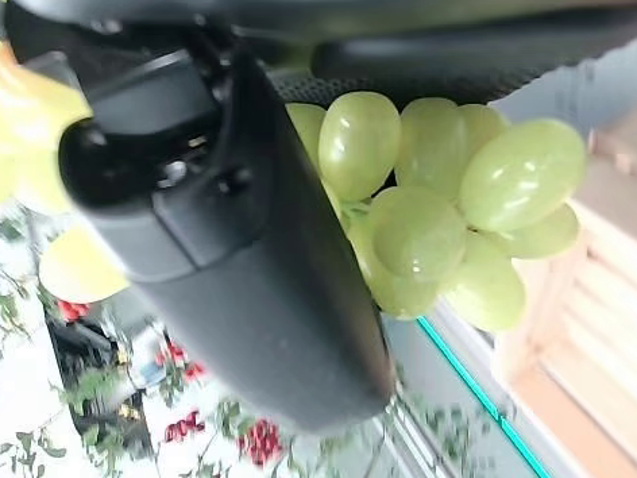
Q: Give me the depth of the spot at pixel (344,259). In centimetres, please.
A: ~7.7 cm
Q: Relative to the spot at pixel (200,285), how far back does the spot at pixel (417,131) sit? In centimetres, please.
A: ~3.5 cm
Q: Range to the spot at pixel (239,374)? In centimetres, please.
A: ~7.8 cm
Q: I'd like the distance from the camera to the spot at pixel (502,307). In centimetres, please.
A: ~10.6 cm
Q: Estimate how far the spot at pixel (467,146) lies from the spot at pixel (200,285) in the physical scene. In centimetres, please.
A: ~7.3 cm
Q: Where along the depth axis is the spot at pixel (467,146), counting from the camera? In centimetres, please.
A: ~10.0 cm
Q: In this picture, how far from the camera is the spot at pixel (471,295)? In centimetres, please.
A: ~10.6 cm
